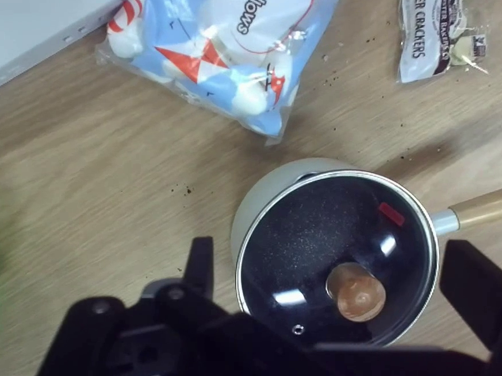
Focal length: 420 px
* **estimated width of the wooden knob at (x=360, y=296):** 3 centimetres.
